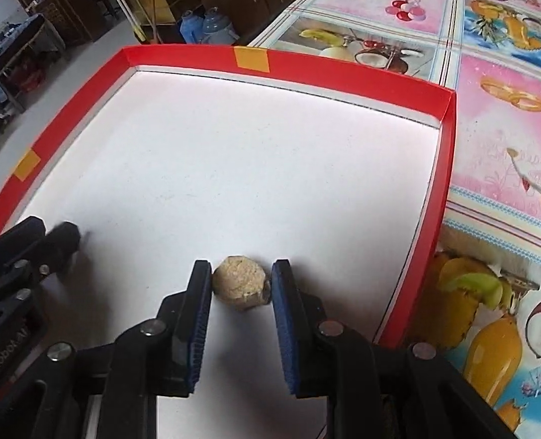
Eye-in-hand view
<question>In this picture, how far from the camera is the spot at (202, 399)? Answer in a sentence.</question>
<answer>The depth of the spot at (202, 399) is 11.2cm.</answer>
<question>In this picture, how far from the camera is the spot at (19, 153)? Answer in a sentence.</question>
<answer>The depth of the spot at (19, 153) is 185.5cm.</answer>
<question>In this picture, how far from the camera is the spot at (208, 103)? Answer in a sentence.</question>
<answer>The depth of the spot at (208, 103) is 19.1cm.</answer>
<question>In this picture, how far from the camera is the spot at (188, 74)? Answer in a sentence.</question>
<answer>The depth of the spot at (188, 74) is 21.2cm.</answer>
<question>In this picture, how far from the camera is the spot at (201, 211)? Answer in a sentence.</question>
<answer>The depth of the spot at (201, 211) is 15.4cm.</answer>
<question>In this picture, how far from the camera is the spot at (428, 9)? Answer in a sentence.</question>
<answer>The depth of the spot at (428, 9) is 21.6cm.</answer>
